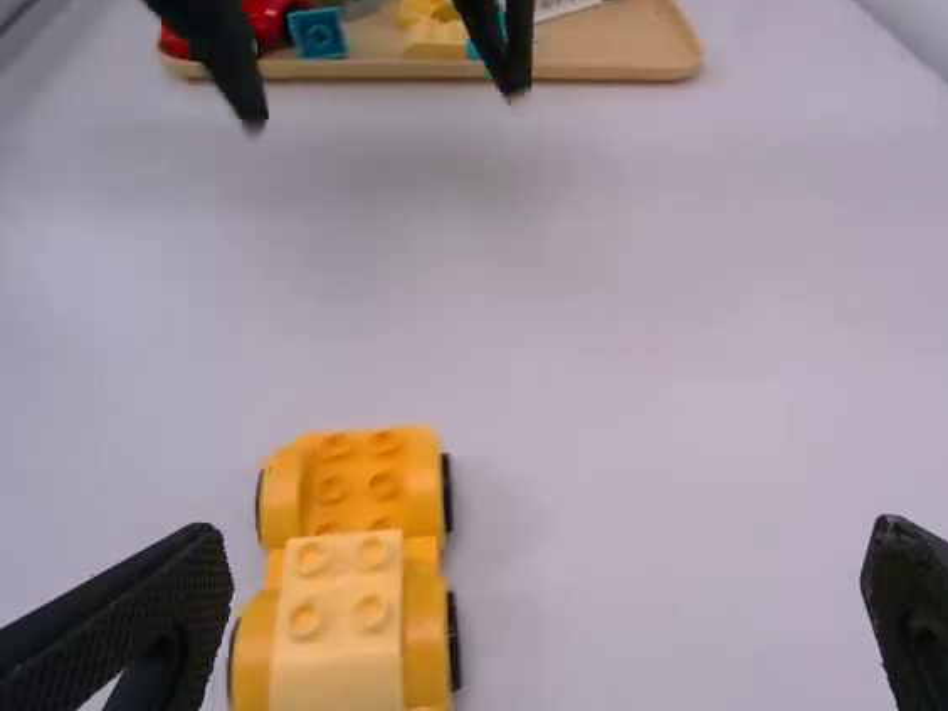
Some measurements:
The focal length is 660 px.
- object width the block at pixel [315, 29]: 3cm
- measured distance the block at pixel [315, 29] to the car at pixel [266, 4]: 4cm
